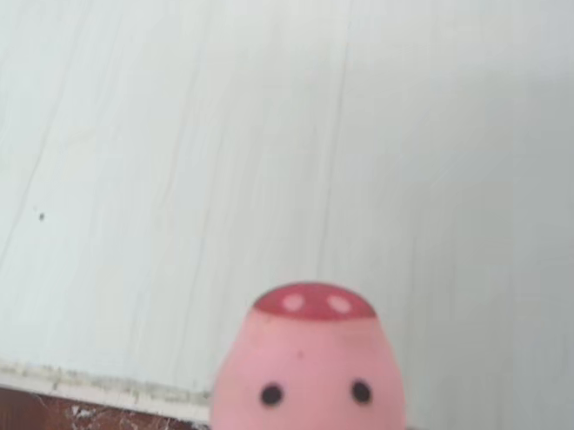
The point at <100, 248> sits fifteen centimetres from the camera.
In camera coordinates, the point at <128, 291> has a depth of fifteen centimetres.
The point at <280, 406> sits eight centimetres from the camera.
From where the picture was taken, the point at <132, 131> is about sixteen centimetres away.
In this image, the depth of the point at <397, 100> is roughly sixteen centimetres.
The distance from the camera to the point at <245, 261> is fifteen centimetres.
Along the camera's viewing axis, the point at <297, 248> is fifteen centimetres out.
